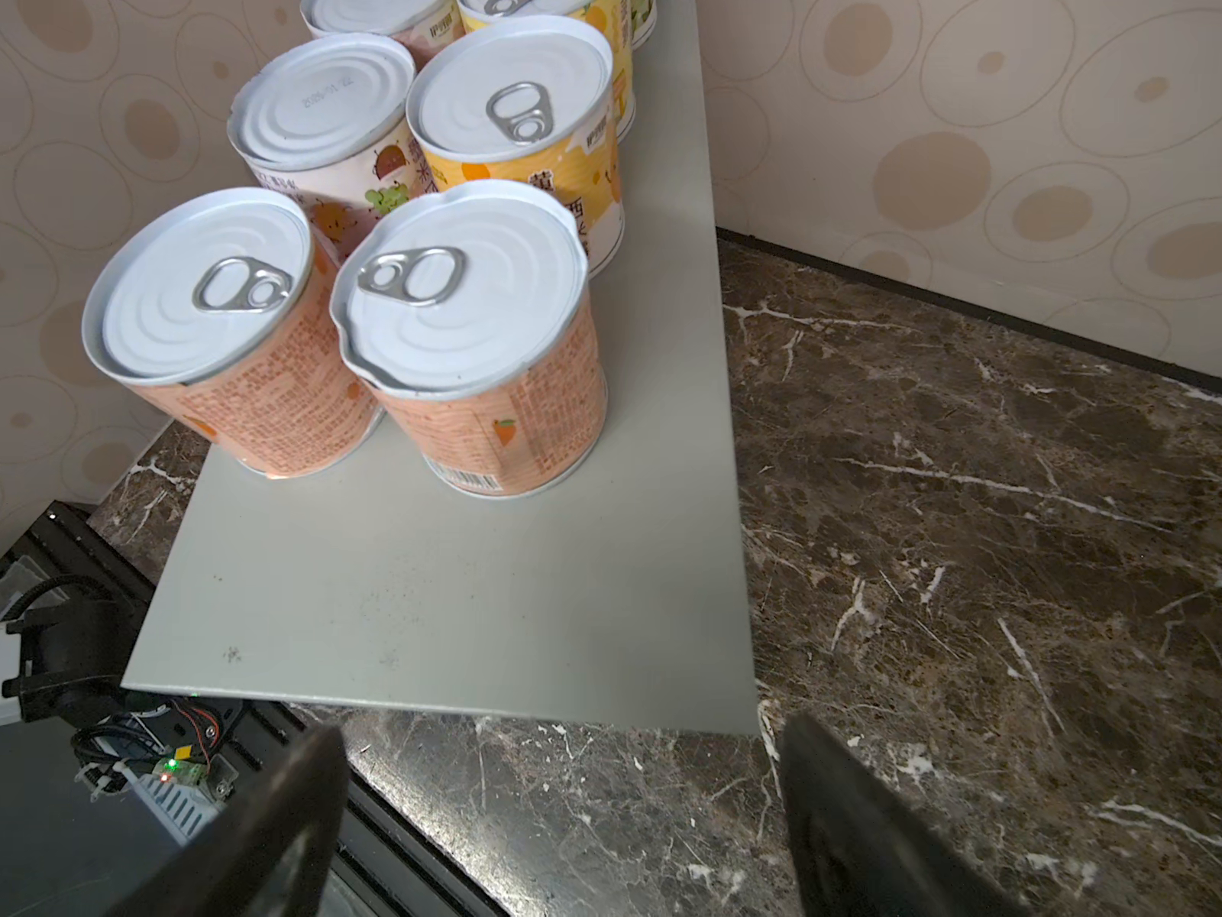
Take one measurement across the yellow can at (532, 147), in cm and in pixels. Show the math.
Real span ≈ 6.7 cm
Edge pixels: (425, 155), (616, 141)
Apparent span = √((616 - 425)² + (155 - 141)²) = 192 px
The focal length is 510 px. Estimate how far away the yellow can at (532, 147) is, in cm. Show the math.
Depth = focal length × real span / apparent span = 510 × 6.7 / 192 = 17.8 cm
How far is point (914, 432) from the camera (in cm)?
53.1
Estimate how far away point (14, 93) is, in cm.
50.5
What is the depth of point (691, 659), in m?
0.15
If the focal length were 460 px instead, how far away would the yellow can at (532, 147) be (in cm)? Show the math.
Depth = focal length × real span / apparent span = 460 × 6.7 / 192 = 16.1 cm
